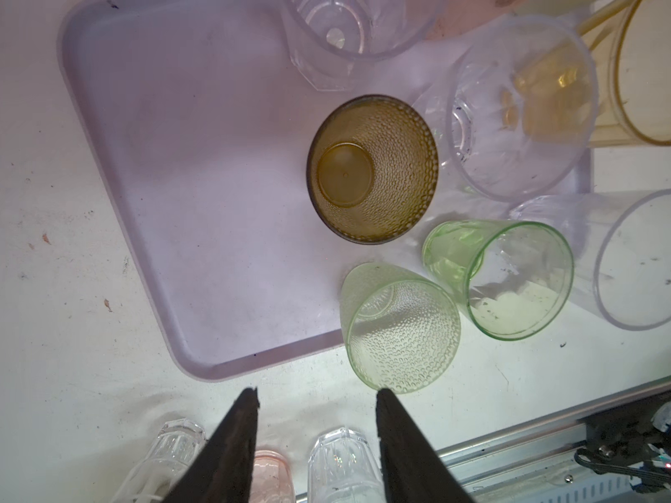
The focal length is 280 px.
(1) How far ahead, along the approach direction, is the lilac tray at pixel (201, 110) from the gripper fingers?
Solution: 0.166 m.
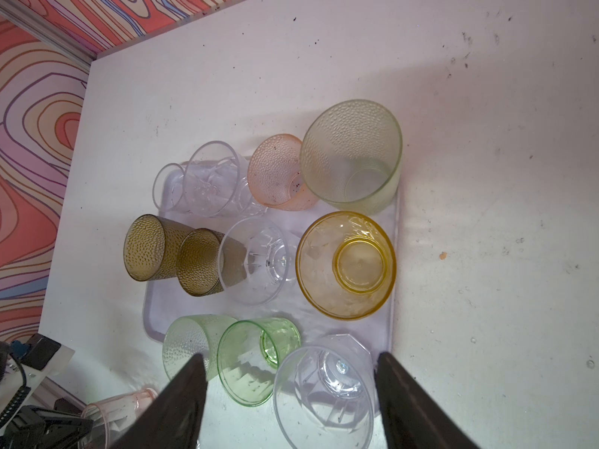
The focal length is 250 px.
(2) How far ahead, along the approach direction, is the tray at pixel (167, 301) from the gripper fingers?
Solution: 0.252 m.
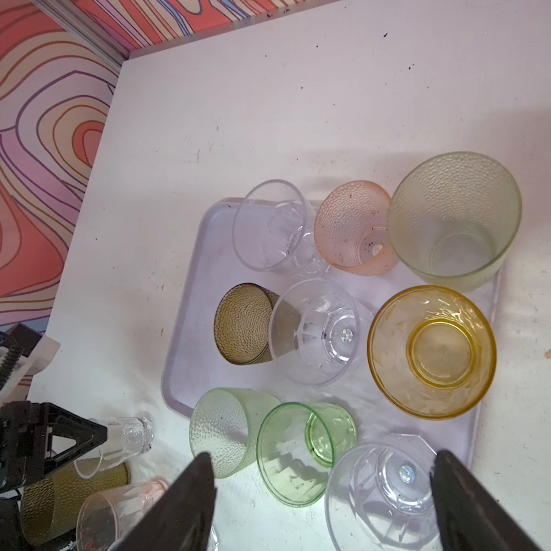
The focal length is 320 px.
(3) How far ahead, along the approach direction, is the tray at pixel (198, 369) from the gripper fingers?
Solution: 0.273 m.
